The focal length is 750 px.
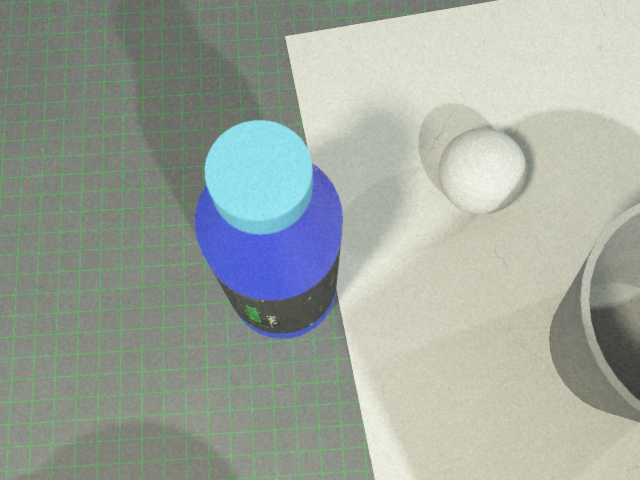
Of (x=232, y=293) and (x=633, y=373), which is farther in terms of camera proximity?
(x=633, y=373)

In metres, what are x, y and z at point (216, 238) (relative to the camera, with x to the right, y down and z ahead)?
(-0.032, 0.000, 0.234)

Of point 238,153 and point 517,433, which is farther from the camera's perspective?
point 517,433

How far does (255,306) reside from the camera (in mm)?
273

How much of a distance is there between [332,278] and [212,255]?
0.058 m

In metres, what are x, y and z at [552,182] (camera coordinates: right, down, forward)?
(0.113, -0.028, 0.364)

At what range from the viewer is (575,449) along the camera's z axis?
0.330 meters

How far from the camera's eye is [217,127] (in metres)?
0.373

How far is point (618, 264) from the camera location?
1.068 ft

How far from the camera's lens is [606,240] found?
0.885 ft

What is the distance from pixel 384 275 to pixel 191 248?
0.092 m

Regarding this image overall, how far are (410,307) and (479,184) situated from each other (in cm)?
6.5

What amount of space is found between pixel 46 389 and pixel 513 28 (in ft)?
0.951

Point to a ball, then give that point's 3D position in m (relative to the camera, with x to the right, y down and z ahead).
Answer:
(482, 171), at (0.071, -0.030, 0.325)

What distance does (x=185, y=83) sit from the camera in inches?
14.95

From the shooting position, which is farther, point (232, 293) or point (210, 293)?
point (210, 293)

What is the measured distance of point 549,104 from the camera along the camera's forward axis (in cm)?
37.6

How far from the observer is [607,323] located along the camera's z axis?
34.1 cm
